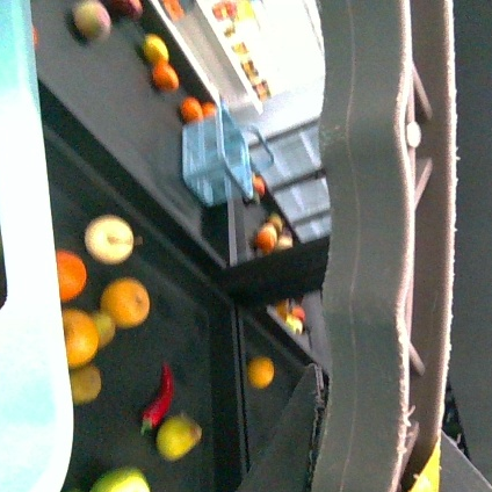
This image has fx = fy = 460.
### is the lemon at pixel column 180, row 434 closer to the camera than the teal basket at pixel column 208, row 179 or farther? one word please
closer

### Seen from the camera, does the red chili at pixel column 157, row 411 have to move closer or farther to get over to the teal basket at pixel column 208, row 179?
farther

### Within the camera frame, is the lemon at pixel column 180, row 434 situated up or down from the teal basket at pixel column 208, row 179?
down

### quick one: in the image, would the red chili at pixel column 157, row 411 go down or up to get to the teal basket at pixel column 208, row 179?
up

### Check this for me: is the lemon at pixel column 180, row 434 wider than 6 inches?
no

